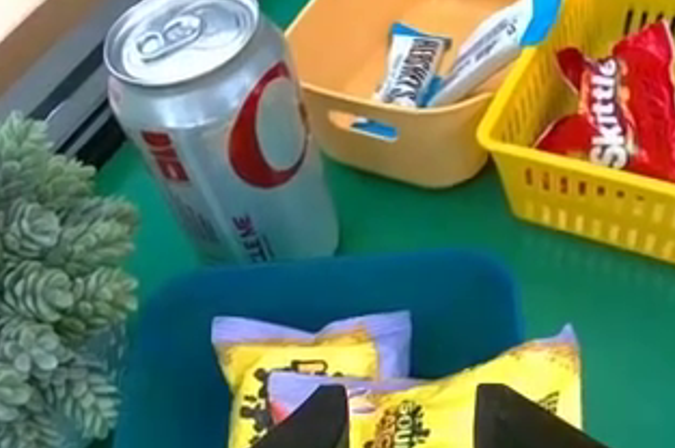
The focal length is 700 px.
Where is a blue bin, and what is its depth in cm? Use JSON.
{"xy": [164, 369], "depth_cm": 24.2}
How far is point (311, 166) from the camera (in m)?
0.270
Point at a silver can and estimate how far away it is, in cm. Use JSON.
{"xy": [218, 119], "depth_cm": 22.4}
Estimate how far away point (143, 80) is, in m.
0.222
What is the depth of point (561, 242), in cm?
30.1
